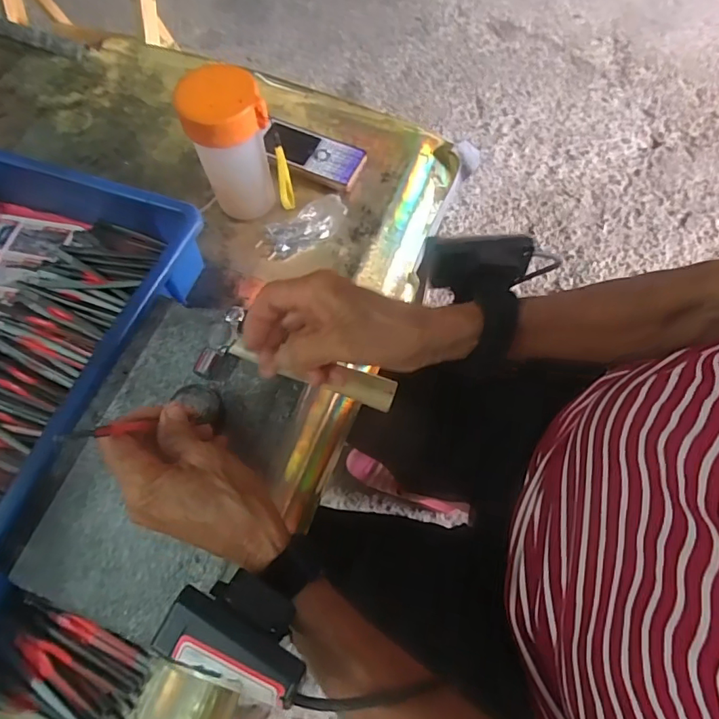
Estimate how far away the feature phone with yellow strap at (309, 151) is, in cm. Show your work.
Opposite edges: (264, 137), (361, 170)
Physical span ≈ 11.3 cm
Span in pixels = √((361 − 264)² + (170 − 137)²) = 102 px
Focal length ≈ 490 px
Depth = focal length × physical span ÷ span in pixels = 490 × 11.3 ÷ 102 = 54.3 cm
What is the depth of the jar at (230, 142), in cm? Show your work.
Opposite edges: (201, 65), (267, 214)
Physical span ≈ 15.2 cm
Span in pixels = √((267 − 201)² + (214 − 65)²) = 163 px
Depth = focal length × physical span ÷ span in pixels = 490 × 15.2 ÷ 163 = 45.7 cm
